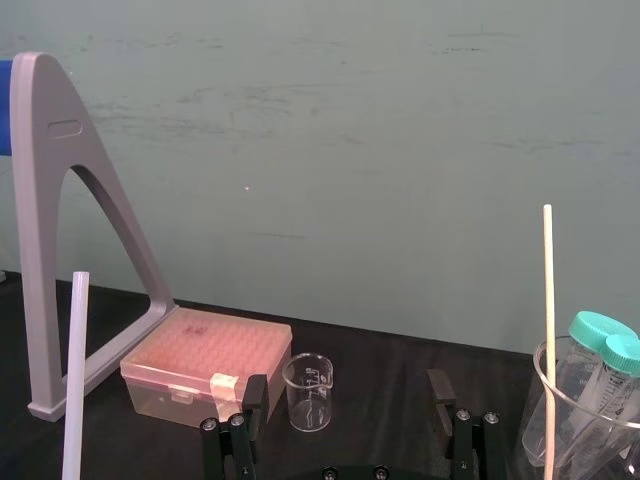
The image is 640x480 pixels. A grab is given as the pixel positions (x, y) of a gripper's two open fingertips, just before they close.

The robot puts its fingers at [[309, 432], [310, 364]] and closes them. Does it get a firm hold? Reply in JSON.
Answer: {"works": true}

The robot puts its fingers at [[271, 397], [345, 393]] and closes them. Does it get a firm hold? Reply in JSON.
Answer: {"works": false, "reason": "blocked"}

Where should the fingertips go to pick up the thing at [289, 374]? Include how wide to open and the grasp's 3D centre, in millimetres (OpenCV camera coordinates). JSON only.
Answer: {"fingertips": [[288, 426], [338, 380]], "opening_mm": 60, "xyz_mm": [-7, 123, 309]}

